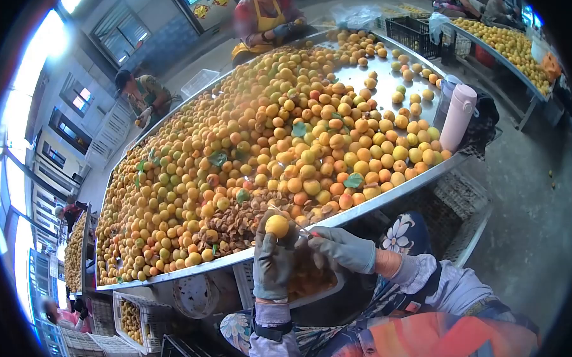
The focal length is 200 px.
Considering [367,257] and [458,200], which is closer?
[367,257]

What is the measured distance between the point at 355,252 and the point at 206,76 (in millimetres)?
2176

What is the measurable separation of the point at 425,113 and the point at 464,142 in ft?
0.681

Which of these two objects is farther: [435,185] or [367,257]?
[435,185]

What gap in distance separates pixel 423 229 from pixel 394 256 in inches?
6.23

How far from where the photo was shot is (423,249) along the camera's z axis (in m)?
0.336

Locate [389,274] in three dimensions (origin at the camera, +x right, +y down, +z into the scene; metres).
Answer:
(0.169, 0.157, 0.260)

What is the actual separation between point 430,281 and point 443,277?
1.14 inches

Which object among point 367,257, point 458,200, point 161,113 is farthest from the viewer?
point 161,113

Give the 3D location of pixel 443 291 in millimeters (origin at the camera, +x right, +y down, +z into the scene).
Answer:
(270, 193, 208)

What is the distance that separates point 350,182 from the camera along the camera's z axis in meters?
0.461

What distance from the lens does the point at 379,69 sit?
0.686 m

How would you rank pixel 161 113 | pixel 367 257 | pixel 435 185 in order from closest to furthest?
1. pixel 367 257
2. pixel 435 185
3. pixel 161 113

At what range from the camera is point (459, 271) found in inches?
8.29

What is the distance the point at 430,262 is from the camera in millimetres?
243

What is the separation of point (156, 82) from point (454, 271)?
1.901 m

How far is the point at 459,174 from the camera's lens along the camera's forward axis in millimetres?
501

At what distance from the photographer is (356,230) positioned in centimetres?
81.8

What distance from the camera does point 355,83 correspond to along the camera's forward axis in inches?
26.58

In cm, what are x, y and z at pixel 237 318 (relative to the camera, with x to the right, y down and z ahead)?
(-12.6, 35.3, 39.0)

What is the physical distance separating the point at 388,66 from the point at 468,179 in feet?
1.906

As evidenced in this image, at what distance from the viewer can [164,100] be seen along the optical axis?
130.0 centimetres
